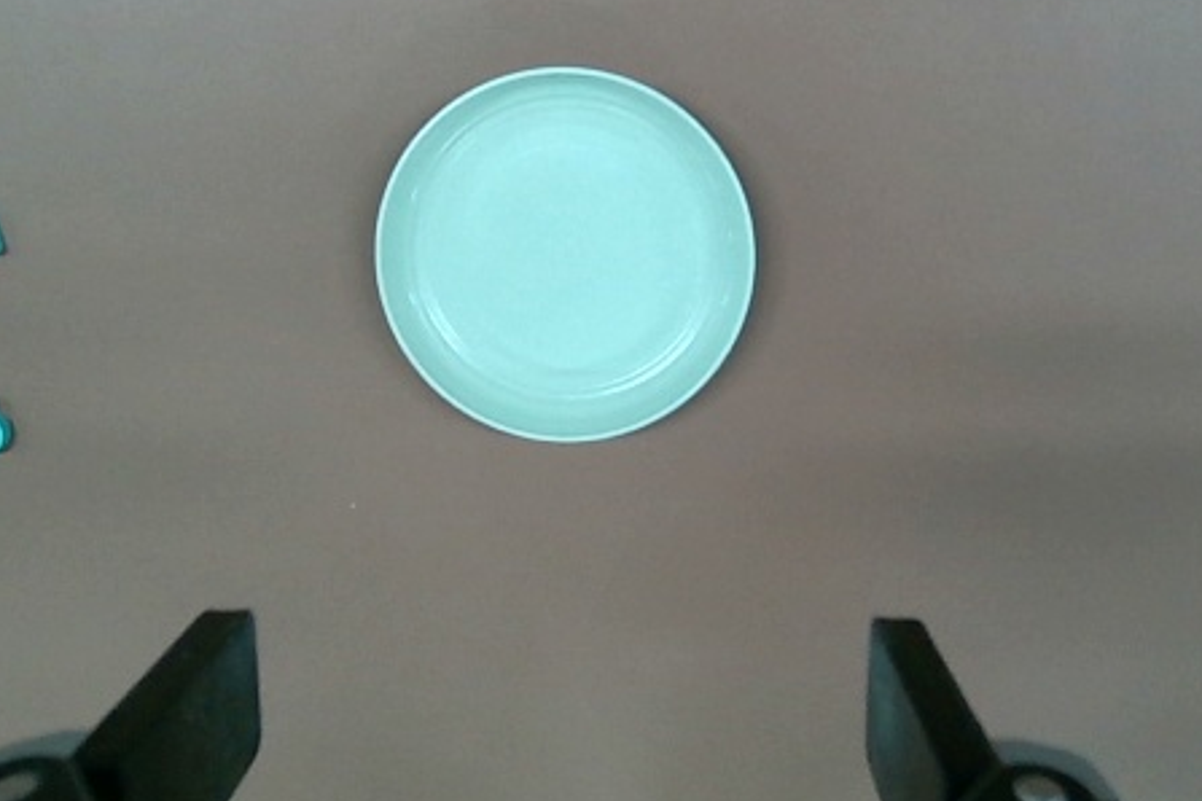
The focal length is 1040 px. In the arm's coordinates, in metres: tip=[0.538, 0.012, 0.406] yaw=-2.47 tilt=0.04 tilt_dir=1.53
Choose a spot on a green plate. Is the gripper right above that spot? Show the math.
Green plate: at (566, 229)
Spot straight below the gripper: (634, 261)
Gap right in the picture: about -0.036 m
Gap up in the picture: about 0.019 m
Picture right, in the arm's axes = (cos(yaw), sin(yaw)) = (cos(-2.47), sin(-2.47)) = (-0.783, -0.622)
Picture up, in the arm's axes = (-sin(yaw), cos(yaw)) = (0.622, -0.783)
Move = gap right * picture right + gap up * picture up = -0.036 * (-0.783, -0.622) + 0.019 * (0.622, -0.783) = (0.040, 0.008) m
Goal = tip + move = (0.538, 0.012) + (0.040, 0.008) = (0.578, 0.020) m
Distance to move = sqrt(0.040^2 + 0.008^2) = 0.041 m
Lined up (within 0.02 m)? 0.041 >= 0.02, so no
